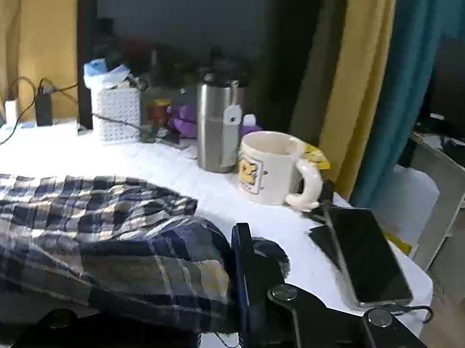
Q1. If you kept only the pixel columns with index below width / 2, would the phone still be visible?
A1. no

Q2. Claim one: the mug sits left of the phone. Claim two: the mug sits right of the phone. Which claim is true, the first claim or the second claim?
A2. the first claim

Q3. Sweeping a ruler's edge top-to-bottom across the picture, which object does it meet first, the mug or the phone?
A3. the mug

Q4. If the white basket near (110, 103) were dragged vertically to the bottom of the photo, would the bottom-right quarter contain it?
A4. no

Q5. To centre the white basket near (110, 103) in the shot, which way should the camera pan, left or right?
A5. left

